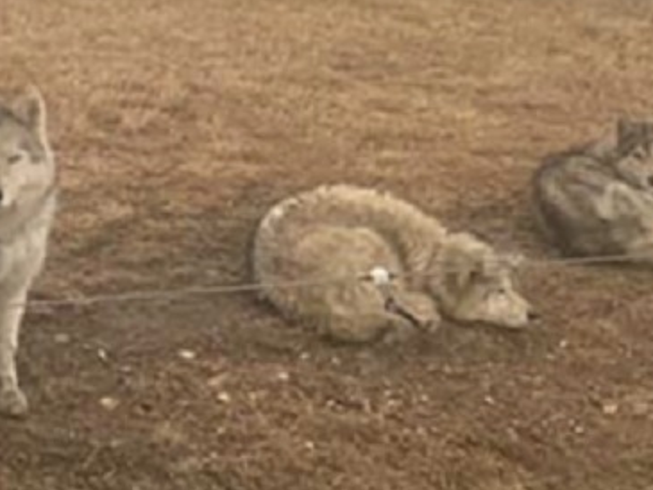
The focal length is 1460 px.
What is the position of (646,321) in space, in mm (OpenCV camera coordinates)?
(977, 231, 4665)

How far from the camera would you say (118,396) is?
11.4 ft

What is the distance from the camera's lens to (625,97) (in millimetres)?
6950

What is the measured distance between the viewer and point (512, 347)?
167 inches

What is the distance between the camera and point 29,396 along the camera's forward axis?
11.1 feet

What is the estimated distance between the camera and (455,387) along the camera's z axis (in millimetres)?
3893

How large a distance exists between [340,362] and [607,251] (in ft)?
4.83

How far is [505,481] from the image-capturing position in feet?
11.1

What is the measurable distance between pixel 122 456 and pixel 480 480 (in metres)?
0.81

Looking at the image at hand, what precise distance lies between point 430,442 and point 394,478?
0.25 m

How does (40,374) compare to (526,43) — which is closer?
(40,374)

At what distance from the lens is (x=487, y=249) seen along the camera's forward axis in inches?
176

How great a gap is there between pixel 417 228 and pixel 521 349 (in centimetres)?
50

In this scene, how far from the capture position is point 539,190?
17.2 ft

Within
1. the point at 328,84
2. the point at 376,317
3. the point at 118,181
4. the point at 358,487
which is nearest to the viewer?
the point at 358,487

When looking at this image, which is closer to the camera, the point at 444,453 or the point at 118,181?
the point at 444,453

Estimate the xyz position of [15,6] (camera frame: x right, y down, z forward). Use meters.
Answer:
(-1.19, -0.91, 5.44)

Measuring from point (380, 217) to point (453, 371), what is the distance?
2.21 ft

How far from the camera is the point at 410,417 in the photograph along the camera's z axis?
12.0ft

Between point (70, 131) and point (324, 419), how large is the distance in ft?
6.50

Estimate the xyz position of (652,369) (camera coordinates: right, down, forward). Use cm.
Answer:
(91, 35, 427)

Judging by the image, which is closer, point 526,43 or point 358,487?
point 358,487

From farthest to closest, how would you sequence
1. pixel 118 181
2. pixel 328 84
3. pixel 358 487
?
1. pixel 328 84
2. pixel 118 181
3. pixel 358 487
